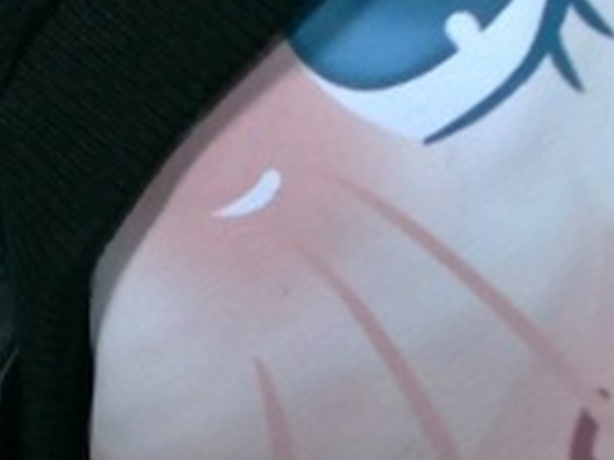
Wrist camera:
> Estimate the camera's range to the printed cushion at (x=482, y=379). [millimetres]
49
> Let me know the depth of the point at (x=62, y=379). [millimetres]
58
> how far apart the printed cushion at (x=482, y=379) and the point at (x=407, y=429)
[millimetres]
6
